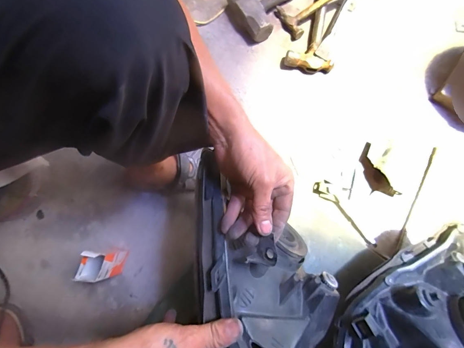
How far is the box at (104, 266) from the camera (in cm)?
51.6
